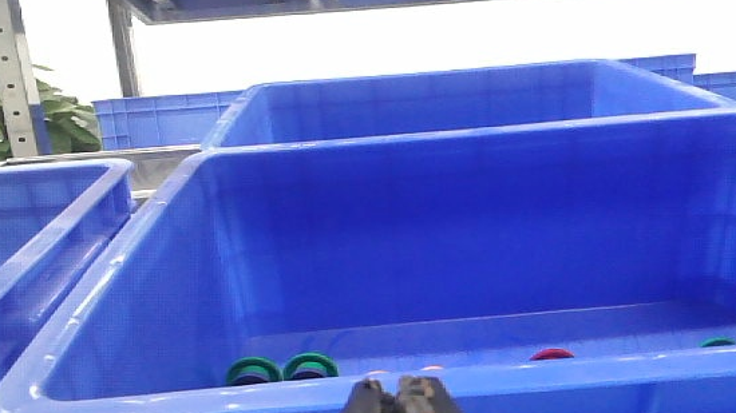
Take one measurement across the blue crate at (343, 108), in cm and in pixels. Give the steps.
Physical size ≈ 42.7 cm
Edges: (222, 117), (679, 83)
Apparent size = sqrt((679 - 222)^2 + (117 - 83)^2) = 458 px
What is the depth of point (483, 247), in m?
0.526
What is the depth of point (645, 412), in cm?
21.6
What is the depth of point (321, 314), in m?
0.544
